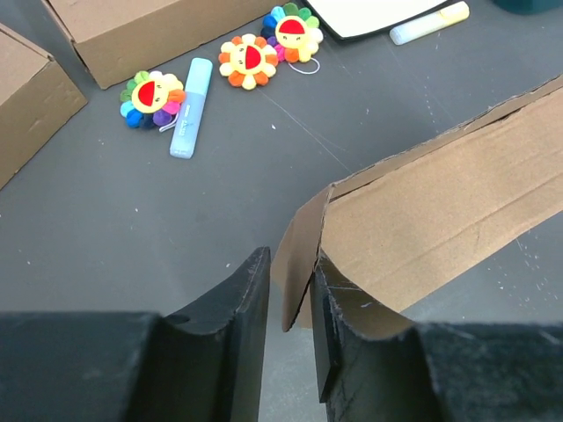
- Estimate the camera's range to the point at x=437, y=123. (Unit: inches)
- Approx. 15.9in.
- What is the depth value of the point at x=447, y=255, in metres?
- Approx. 0.162m.
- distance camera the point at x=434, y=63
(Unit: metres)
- Approx. 0.432m.
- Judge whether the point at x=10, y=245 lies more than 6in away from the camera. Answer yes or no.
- Yes.
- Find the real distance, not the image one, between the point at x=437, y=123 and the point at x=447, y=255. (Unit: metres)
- Approx. 0.292m.
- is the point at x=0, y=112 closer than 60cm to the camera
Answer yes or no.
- Yes.
